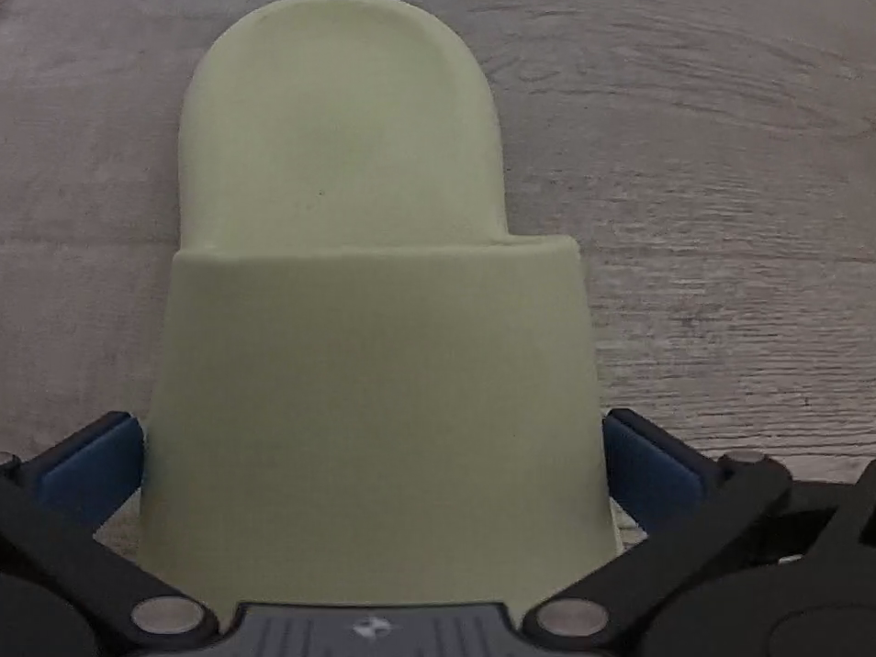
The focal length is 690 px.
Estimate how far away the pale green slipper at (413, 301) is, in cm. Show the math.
True size ≈ 7.7 cm
Edges: (167, 303), (588, 300)
Size in pixels = sqrt((588 - 167)^2 + (303 - 300)^2) = 421 px
Depth = focal length * true size / size in pixels = 690 * 7.7 / 421 = 12.6 cm
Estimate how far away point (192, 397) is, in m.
0.12
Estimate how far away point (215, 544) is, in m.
0.11
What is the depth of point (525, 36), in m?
0.26
